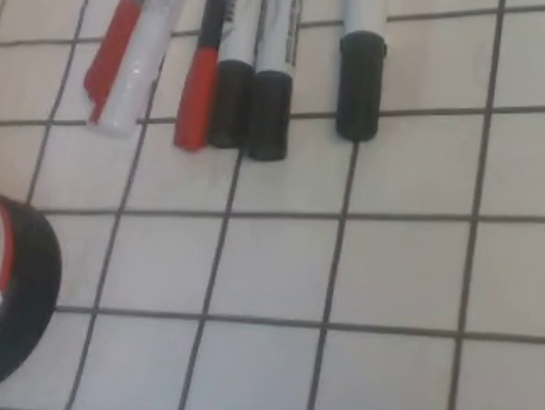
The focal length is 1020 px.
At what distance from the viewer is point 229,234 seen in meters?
0.38

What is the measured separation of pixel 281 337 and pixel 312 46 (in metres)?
0.12

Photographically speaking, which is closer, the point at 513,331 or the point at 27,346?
the point at 513,331

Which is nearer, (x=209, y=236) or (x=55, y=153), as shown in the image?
(x=209, y=236)

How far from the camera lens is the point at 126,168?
1.356 ft

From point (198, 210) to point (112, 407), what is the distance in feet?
0.25

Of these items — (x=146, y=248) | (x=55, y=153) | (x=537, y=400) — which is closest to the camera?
(x=537, y=400)

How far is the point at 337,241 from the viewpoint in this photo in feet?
1.16

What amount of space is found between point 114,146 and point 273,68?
0.08m

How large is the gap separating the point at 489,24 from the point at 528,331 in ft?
0.37

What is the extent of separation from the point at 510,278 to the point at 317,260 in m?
0.07

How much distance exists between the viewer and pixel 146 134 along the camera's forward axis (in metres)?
0.41

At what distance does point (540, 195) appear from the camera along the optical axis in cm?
32.5

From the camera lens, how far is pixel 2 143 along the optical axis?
1.483 feet

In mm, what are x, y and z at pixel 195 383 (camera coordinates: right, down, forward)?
(-26, 62, 361)

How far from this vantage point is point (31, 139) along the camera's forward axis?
17.51 inches

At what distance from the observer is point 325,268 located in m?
0.35

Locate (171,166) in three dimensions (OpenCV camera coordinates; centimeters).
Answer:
(-3.9, -1.5, 40.3)

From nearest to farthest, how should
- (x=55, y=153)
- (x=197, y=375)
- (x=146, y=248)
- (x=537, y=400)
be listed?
(x=537, y=400) < (x=197, y=375) < (x=146, y=248) < (x=55, y=153)

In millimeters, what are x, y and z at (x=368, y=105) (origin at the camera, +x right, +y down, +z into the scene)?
(34, -35, 359)

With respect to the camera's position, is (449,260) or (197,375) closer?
(449,260)

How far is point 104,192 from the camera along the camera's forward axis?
414 millimetres

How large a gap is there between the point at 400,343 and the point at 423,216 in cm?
4.4
